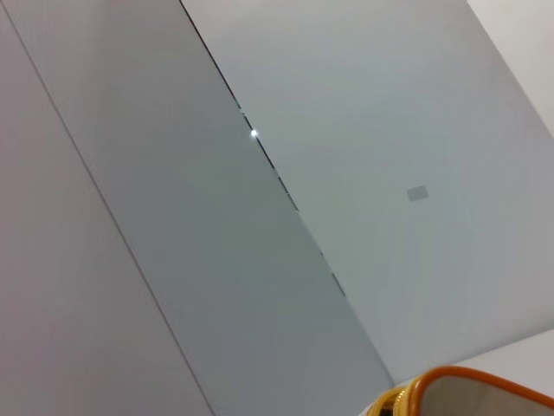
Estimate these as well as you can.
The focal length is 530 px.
Q: What's the distance to the spot at (106, 114) from the camera position? A rough figure will do.
A: 631 mm.
Q: What is the true 3D distance from the spot at (46, 197) to the spot at (518, 272)? A rough figure will do.
A: 639 mm.
Q: How far is the spot at (83, 332) from where the picture was taken? A rough figure will do.
A: 482 mm.
Q: What's the depth of the spot at (46, 197) in this frame? A rough figure will do.
A: 517 mm.
